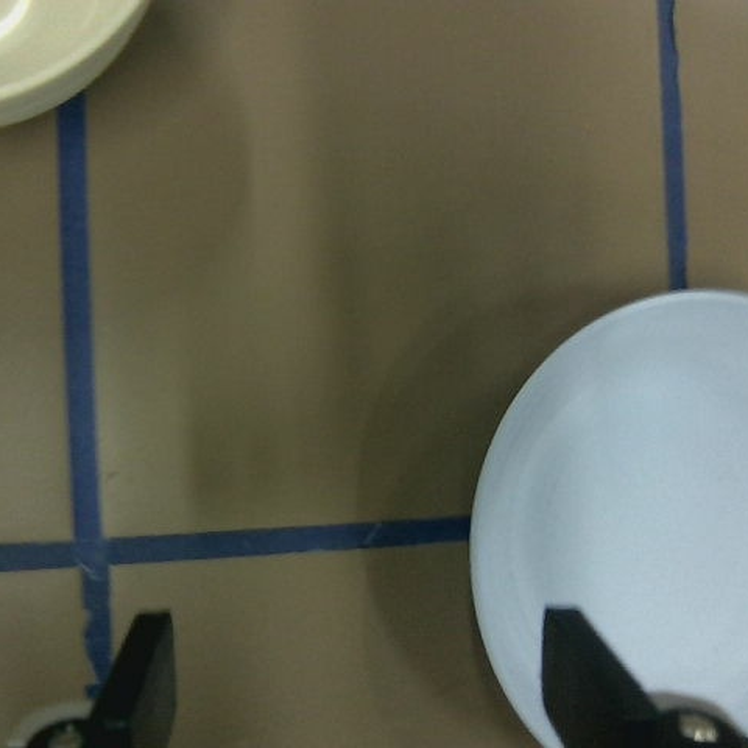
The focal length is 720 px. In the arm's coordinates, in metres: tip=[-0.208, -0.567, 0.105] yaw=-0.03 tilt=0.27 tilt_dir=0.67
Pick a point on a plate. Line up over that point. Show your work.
Plate: at (635, 494)
Going straight down, the gripper lands at: (272, 548)
Offset right in the image ~ 0.151 m
Offset up in the image ~ 0.016 m
Image right, in the arm's axes = (cos(yaw), sin(yaw)) = (cos(-0.03), sin(-0.03)) = (1.000, -0.030)
Image up, in the arm's axes = (-sin(yaw), cos(yaw)) = (0.030, 1.000)
Move = offset right * image right + offset up * image up = 0.151 * (1.000, -0.030) + 0.016 * (0.030, 1.000) = (0.151, 0.011) m
Goal = tip + move = (-0.208, -0.567) + (0.151, 0.011) = (-0.057, -0.556) m
Distance to move = sqrt(0.151**2 + 0.011**2) = 0.151 m
Already lined up (within 0.02 m)? 0.151 >= 0.02, so no
